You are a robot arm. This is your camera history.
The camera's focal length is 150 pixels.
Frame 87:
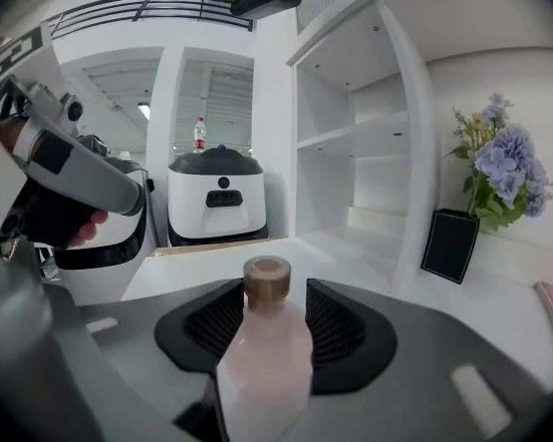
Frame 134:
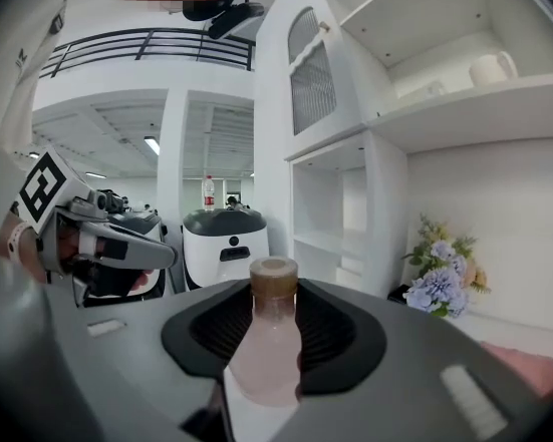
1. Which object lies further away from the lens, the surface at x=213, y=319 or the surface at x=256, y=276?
the surface at x=256, y=276
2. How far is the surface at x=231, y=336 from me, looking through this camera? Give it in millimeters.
85 mm
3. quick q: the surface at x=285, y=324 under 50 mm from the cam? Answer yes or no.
no
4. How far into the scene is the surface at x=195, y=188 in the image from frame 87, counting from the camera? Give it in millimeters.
463 mm
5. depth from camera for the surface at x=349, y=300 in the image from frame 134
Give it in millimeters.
75 mm
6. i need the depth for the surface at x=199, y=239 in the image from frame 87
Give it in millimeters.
504 mm
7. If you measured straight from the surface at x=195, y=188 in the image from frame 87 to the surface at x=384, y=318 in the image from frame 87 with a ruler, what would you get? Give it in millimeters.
537 mm
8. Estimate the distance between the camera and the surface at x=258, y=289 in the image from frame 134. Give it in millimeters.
101 mm
